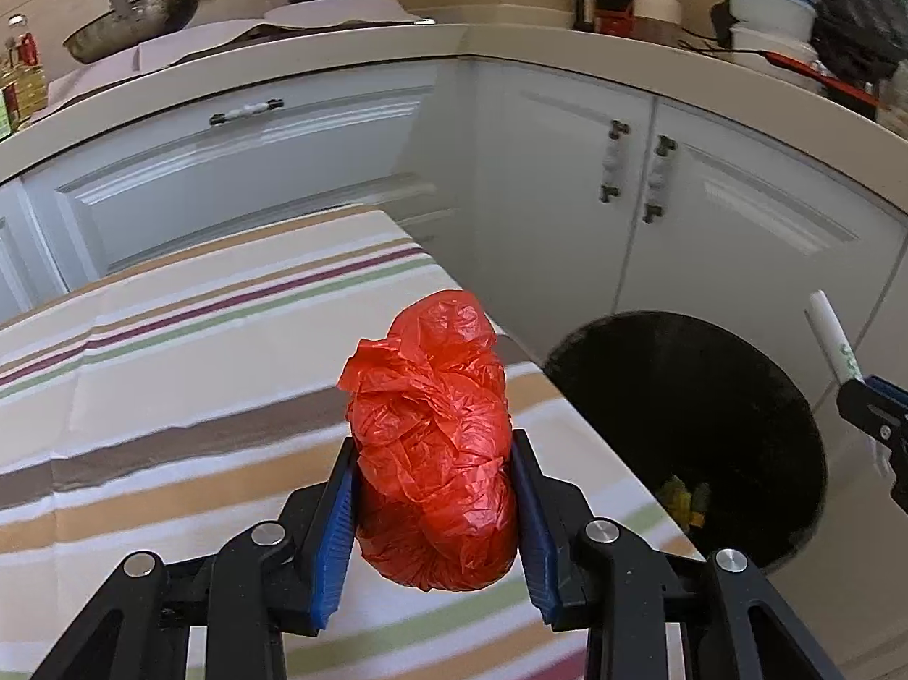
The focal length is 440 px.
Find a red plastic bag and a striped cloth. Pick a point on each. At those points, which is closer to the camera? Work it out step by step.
Red plastic bag: at (429, 419), depth ~ 10.2 cm
Striped cloth: at (159, 409), depth ~ 23.5 cm
Depths: 10.2 < 23.5
Closer: red plastic bag
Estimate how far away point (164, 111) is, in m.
0.513
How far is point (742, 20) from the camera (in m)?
0.502
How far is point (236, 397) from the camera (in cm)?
24.3
